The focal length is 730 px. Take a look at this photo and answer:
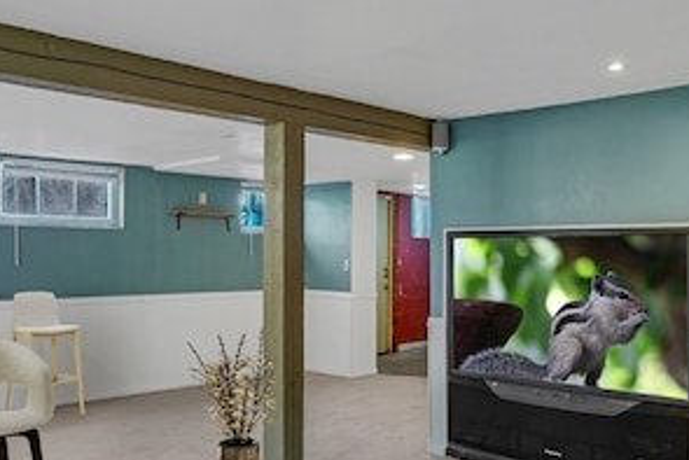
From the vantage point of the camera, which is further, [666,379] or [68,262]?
[68,262]

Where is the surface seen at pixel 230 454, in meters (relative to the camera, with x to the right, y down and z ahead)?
(-0.39, 0.78, 2.52)

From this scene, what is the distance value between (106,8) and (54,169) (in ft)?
14.2

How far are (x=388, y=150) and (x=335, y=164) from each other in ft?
3.64

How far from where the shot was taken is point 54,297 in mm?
6588

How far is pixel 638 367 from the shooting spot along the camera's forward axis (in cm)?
385

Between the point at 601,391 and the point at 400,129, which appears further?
the point at 400,129

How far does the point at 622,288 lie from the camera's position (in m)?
3.96

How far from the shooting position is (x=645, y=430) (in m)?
3.79

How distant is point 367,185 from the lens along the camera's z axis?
8264mm

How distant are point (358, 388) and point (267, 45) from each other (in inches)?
179

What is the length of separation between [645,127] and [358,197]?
4.47 meters

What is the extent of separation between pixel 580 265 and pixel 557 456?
1.13m

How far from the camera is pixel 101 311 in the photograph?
22.9 feet

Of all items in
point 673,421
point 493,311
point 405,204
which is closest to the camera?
point 673,421

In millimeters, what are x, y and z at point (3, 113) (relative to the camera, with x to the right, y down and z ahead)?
(-2124, -717, 4803)

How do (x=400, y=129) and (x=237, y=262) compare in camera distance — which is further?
(x=237, y=262)

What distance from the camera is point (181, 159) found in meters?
6.82

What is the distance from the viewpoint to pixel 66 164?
22.7ft

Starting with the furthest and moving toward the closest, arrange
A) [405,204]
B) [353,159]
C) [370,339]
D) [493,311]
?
[405,204]
[370,339]
[353,159]
[493,311]

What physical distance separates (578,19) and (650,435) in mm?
2235

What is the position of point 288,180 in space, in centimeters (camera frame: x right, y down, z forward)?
(-30, -27, 417)

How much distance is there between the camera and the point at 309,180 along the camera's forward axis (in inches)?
331
